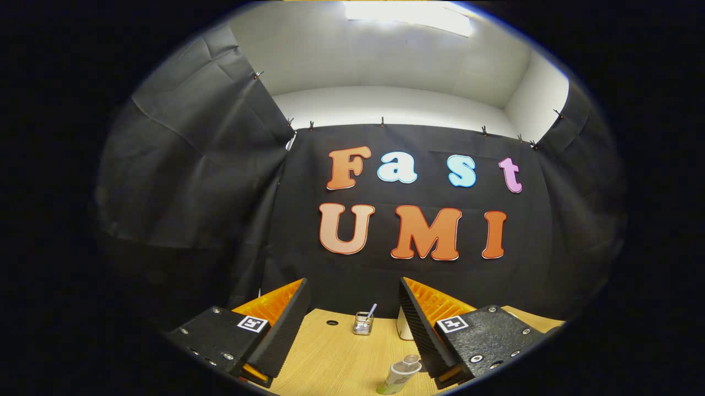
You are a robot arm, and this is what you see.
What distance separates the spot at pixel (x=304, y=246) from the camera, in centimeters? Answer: 91.4 centimeters
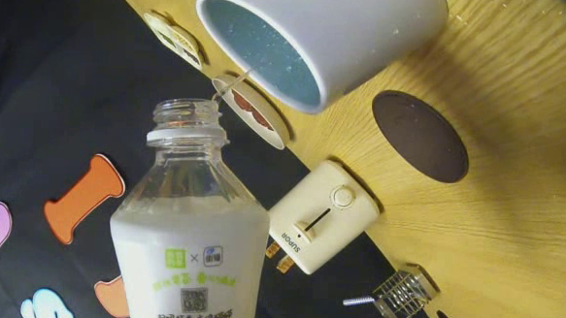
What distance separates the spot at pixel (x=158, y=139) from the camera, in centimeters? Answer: 10.4 centimeters
